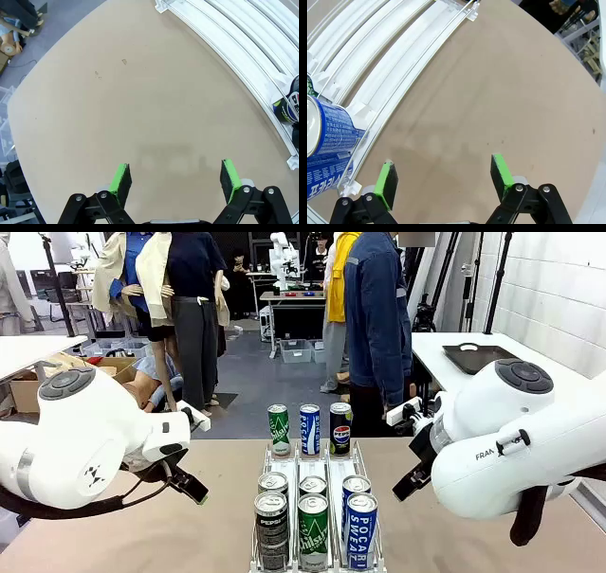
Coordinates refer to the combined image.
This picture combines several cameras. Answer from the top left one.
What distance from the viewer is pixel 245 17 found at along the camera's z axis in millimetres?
237

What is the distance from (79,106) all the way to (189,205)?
0.846ft

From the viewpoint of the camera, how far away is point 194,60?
0.26 m

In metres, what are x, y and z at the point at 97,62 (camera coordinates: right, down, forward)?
(-0.099, -0.098, 0.308)

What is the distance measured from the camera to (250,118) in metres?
0.22

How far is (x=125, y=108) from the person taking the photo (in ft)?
0.91

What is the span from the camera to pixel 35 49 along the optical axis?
1687mm

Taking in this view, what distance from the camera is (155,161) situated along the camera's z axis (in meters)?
0.25

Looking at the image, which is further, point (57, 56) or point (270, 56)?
point (57, 56)

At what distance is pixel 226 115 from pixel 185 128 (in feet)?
0.21

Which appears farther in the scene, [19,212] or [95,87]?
[19,212]

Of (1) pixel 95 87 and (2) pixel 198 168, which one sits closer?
(2) pixel 198 168

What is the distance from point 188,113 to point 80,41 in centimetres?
27.8

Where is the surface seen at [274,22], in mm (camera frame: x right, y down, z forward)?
(235, -171, 220)

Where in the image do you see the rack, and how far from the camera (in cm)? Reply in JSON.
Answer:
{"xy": [233, 46], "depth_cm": 23.7}

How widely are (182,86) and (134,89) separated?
7.9 centimetres

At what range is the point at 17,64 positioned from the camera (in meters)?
1.78

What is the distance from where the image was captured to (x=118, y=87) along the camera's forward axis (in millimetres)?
287
